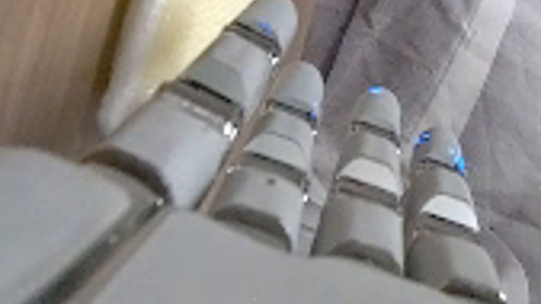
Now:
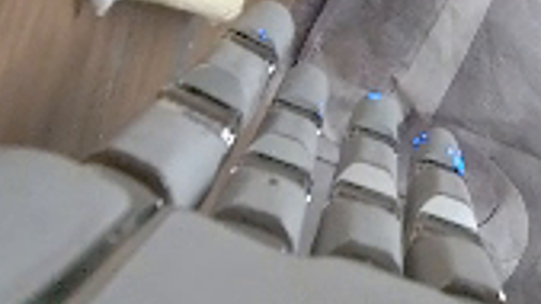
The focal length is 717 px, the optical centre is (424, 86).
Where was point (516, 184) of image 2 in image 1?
[517, 254]
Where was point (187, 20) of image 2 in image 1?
hidden
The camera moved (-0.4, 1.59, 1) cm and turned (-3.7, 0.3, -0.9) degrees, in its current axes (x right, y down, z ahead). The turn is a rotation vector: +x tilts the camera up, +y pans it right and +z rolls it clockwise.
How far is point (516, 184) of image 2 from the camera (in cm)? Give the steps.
Same point in image 1: (517, 254)
Lens distortion: small, but non-square pixels can throw off triangulation
Depth ≈ 54.8 cm
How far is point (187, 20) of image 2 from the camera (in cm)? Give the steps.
Same point in image 1: hidden, so can't triangulate
Depth ≈ 27.1 cm
